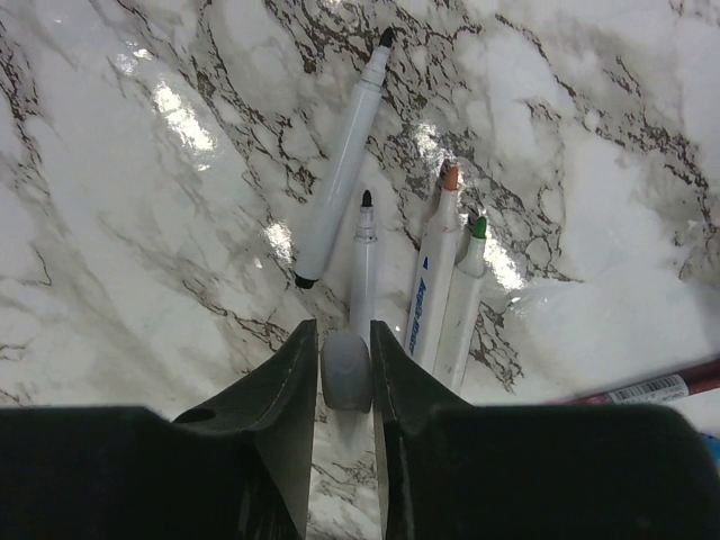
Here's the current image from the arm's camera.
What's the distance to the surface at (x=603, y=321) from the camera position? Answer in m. I'd say 0.179 m.
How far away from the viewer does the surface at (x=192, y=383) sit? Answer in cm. The depth is 18.9 cm.
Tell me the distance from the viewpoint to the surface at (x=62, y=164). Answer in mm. Depth: 146 mm.
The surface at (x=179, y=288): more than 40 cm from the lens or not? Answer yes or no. no
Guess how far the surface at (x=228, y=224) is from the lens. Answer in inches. It's about 6.2 in away.
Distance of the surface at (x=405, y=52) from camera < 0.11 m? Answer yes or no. no
